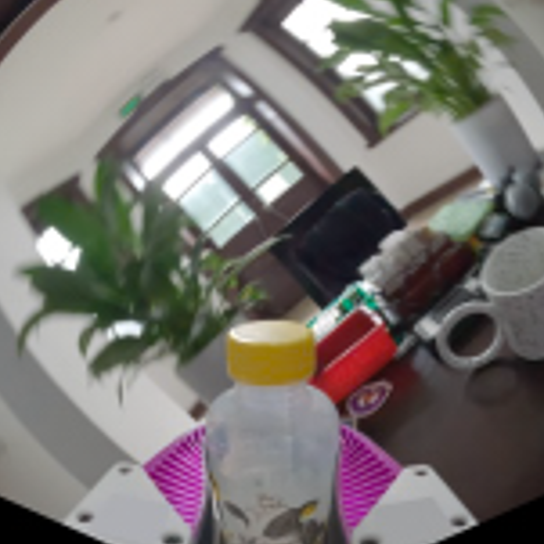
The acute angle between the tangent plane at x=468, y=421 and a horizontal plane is 0°.
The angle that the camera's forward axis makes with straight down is 83°.
